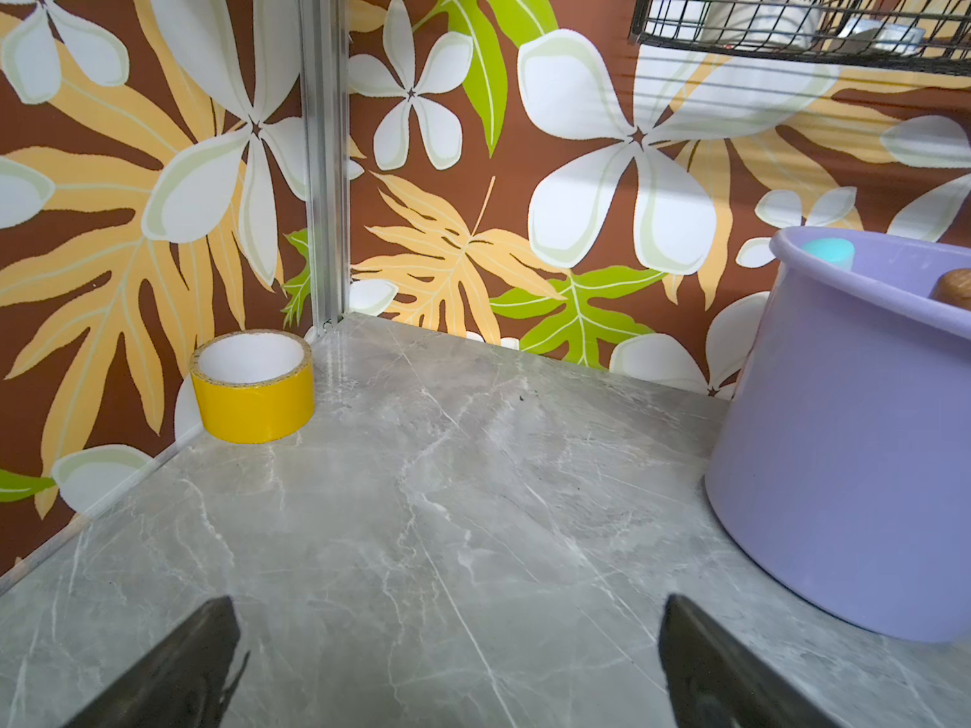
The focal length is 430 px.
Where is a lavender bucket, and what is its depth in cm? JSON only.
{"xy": [896, 465], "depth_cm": 20.5}
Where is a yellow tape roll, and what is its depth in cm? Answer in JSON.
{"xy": [251, 387], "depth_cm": 31.0}
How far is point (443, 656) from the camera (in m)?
0.22
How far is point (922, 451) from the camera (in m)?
0.20
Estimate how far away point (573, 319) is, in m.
0.51
